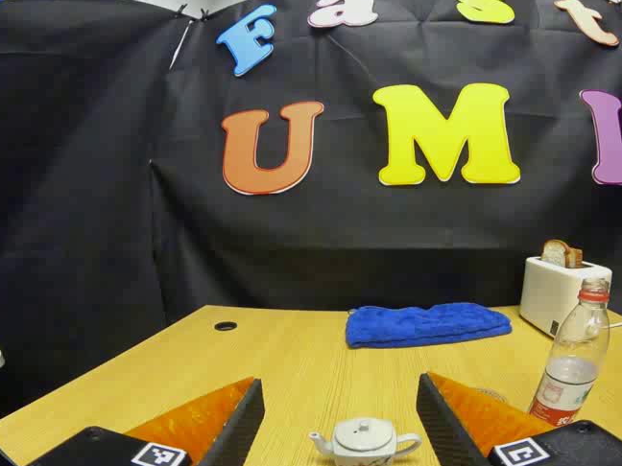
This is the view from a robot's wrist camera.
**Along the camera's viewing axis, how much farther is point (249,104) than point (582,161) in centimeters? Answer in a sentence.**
That's about 33.5 cm.

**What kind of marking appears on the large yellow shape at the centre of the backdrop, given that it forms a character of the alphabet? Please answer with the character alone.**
M

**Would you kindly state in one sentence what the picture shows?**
The picture shows a gripper facing a small white teapot on a wooden table, with a blue cloth, a bottle and a toaster nearby and colourful letters on a black backdrop behind.

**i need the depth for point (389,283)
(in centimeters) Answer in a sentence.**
I'd estimate 66.9 cm.

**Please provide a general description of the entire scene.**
A light wooden table stands before a black fabric backdrop decorated with large, colourful letters. On the table are a small white teapot, a folded blue cloth, a clear plastic bottle with a red cap, and a white toaster holding bread. The orange and black fingers of a gripper extend into view from the bottom of the picture.

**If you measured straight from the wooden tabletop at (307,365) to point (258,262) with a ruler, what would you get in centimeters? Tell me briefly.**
approx 37.9 cm

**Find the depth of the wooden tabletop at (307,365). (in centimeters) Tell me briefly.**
44.8 cm or so.

